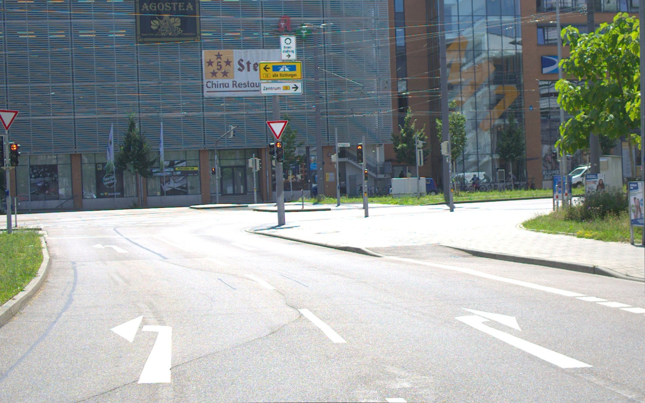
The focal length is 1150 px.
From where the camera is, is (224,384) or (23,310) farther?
(23,310)

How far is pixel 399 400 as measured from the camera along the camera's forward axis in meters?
8.16

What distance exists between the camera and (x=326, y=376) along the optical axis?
918cm

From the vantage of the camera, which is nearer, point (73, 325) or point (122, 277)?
point (73, 325)

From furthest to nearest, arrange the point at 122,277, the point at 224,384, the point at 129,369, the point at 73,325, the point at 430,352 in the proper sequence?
1. the point at 122,277
2. the point at 73,325
3. the point at 430,352
4. the point at 129,369
5. the point at 224,384

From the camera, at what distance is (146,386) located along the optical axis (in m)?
8.91

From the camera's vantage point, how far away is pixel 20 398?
8437mm

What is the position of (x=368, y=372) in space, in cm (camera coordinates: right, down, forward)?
(39, 142, 939)

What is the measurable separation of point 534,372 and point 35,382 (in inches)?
157

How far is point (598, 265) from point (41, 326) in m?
10.4

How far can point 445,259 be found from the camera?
23867 millimetres

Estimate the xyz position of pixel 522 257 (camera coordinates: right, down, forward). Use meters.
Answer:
(3.97, 1.17, 22.61)

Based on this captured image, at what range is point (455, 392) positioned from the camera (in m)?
8.43

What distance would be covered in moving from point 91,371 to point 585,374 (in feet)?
13.3

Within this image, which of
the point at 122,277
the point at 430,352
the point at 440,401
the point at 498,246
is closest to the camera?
the point at 440,401

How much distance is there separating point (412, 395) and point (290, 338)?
11.1ft

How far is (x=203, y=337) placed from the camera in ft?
38.2

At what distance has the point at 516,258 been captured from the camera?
2298cm

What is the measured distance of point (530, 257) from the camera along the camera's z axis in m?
22.4

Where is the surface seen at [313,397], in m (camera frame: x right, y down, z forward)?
(-0.05, 1.44, 8.34)

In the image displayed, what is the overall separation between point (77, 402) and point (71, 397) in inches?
3.6

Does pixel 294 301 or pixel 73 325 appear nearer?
pixel 73 325

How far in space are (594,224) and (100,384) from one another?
790 inches
